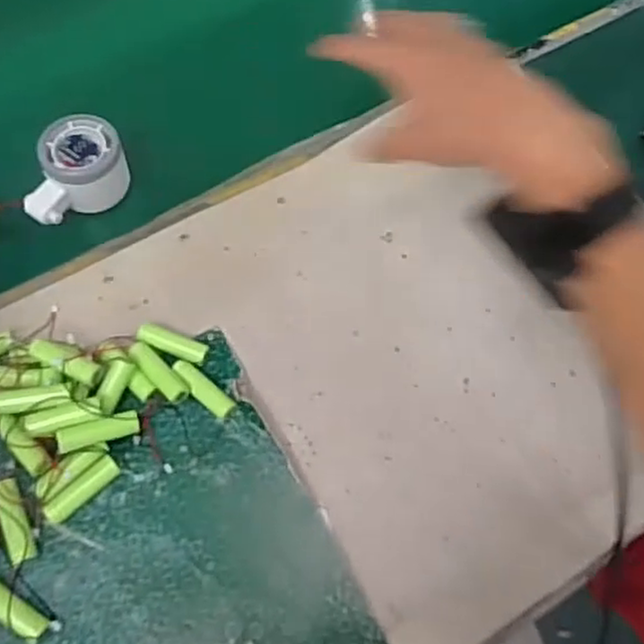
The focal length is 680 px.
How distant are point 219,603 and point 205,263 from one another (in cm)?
22.3

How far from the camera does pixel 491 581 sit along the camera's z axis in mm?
417

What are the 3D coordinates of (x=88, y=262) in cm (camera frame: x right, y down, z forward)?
(-17.3, -4.5, 49.4)

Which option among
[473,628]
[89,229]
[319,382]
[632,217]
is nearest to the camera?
[632,217]

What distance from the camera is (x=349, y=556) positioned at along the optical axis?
421 mm

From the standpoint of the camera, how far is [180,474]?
43.5cm

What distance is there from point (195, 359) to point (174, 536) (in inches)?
4.30

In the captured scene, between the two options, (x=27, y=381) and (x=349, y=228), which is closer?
(x=27, y=381)

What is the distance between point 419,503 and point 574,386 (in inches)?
5.22

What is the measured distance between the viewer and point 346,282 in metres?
0.49

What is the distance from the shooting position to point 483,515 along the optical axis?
0.43 metres

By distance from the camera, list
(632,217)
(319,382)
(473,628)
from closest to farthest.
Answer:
(632,217) < (473,628) < (319,382)

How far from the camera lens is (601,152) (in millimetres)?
306

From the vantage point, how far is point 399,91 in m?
0.37

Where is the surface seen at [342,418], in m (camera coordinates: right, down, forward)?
(0.012, 0.061, 0.455)

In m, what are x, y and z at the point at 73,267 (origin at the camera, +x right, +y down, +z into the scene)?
(-0.185, -0.041, 0.494)

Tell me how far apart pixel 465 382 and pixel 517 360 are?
0.04 m

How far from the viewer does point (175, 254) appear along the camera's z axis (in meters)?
0.49

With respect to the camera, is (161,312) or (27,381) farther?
(161,312)

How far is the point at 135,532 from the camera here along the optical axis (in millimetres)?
421

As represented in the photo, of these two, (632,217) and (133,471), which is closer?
(632,217)

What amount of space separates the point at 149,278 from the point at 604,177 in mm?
311

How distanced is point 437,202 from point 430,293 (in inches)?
2.94
